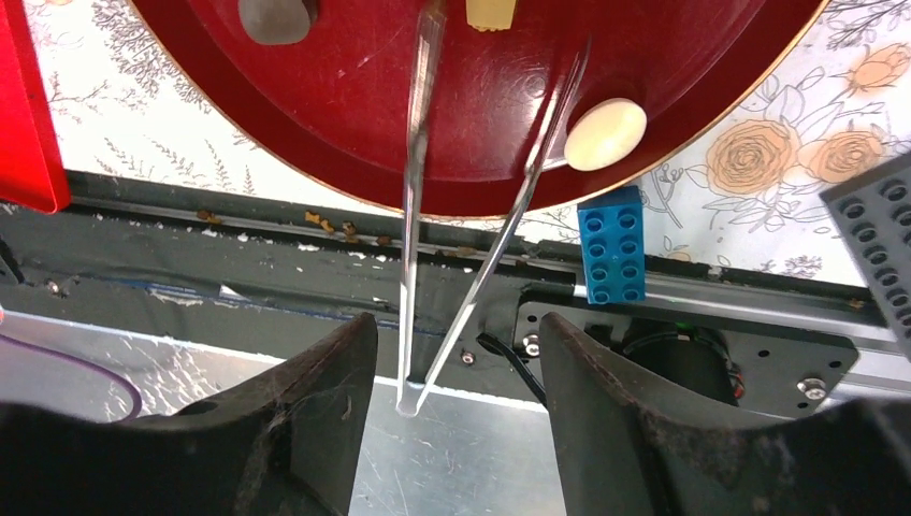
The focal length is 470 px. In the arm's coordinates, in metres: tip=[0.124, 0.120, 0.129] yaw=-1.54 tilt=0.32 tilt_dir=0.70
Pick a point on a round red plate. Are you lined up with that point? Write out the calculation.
Round red plate: pixel (312, 94)
Going straight down, the gripper lands at: (504, 163)
Error right in the picture ≈ -0.103 m
Error up in the picture ≈ 0.032 m
Picture right, in the arm's axes = (cos(yaw), sin(yaw)) = (cos(-1.54), sin(-1.54)) = (0.031, -1.000)
Picture up, in the arm's axes = (-sin(yaw), cos(yaw)) = (1.000, 0.031)
Move = error right * picture right + error up * picture up = -0.103 * (0.031, -1.000) + 0.032 * (1.000, 0.031) = (0.029, 0.104) m
Target = tip + move = (0.124, 0.120) + (0.029, 0.104) = (0.153, 0.224) m
Distance to move = sqrt(0.029^2 + 0.104^2) = 0.108 m
Lined up (within 0.02 m)? 0.108 >= 0.02, so no
